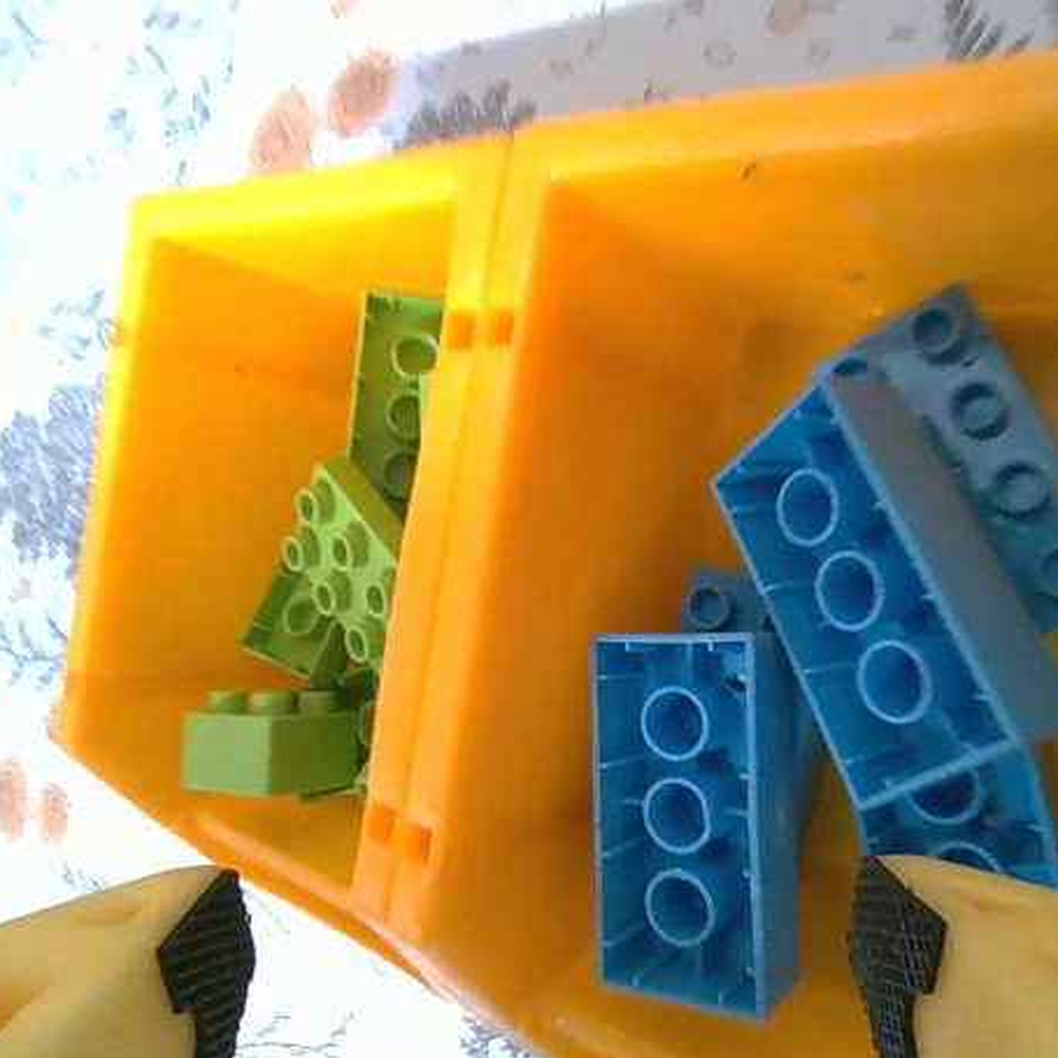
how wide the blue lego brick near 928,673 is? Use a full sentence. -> Edge to edge, the blue lego brick near 928,673 spans 3.6cm.
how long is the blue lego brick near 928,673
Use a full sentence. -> Tip to tip, the blue lego brick near 928,673 measures about 6.5cm.
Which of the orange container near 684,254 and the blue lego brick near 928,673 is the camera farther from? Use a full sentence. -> Given the orange container near 684,254 and the blue lego brick near 928,673, the farther one from the lens is the orange container.
